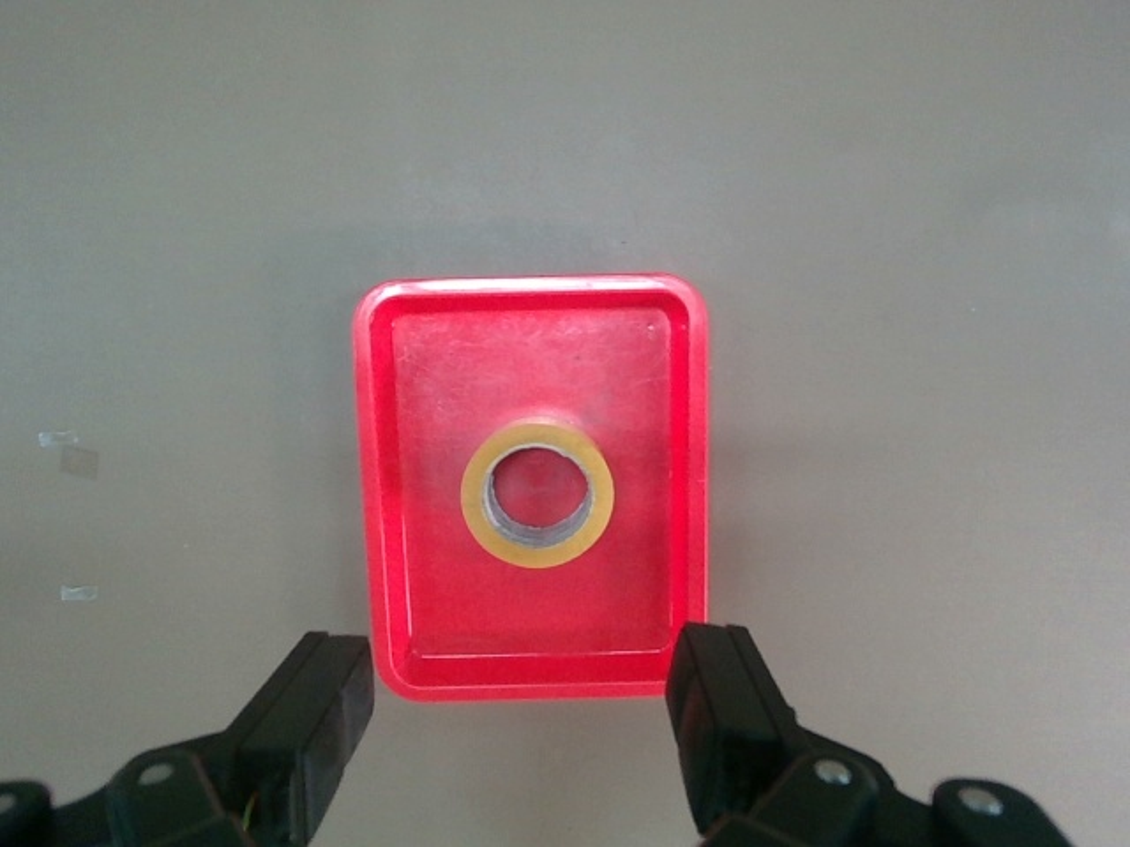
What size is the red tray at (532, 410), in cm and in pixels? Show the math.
Physical size ≈ 32.8 cm
Edge pixels: (528, 279), (540, 695)
Apparent size = √((540 − 528)² + (695 − 279)²) = 416 px
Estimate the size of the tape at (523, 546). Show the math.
Physical size ≈ 11.2 cm
Edge pixels: (461, 493), (613, 493)
Apparent size = 613 − 461 = 152 px
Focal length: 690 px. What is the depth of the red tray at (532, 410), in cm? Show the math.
Distance = focal length × physical size ÷ apparent size = 690 × 32.8 ÷ 416 = 54.4 cm
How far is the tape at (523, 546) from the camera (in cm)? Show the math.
Distance = focal length × physical size ÷ apparent size = 690 × 11.2 ÷ 152 = 50.8 cm
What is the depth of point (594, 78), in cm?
51.1
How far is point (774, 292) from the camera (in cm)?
53.2
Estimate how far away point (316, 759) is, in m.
0.152
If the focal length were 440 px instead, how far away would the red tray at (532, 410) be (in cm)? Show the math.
Distance = focal length × physical size ÷ apparent size = 440 × 32.8 ÷ 416 = 34.7 cm
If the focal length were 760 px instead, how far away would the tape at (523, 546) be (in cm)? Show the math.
Distance = focal length × physical size ÷ apparent size = 760 × 11.2 ÷ 152 = 56.0 cm
